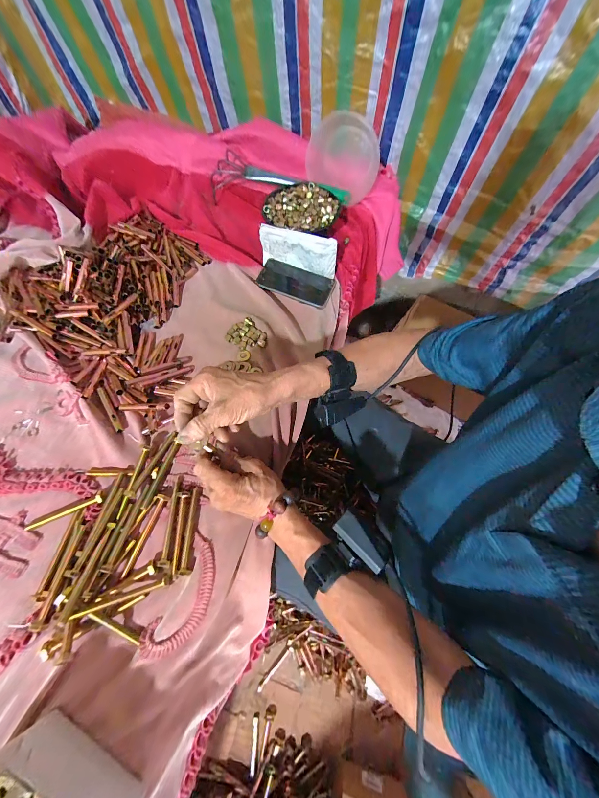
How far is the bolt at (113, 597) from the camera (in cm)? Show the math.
Edge pixels: (69, 618), (168, 576)
Actual size ≈ 12.7 cm
Size in pixels = √((168 - 69)² + (618 - 576)²) = 108 px
Focal length ≈ 270 px
Distance from the camera = focal length · actual size / size in pixels = 270 · 12.7 / 108 = 31.8 cm
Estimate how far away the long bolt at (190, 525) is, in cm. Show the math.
Edge pixels: (195, 486), (184, 575)
Actual size ≈ 12.0 cm
Size in pixels = √((195 - 184)² + (575 - 486)²) = 90 px
Distance from the camera = focal length · actual size / size in pixels = 270 · 12.0 / 90 = 36.0 cm
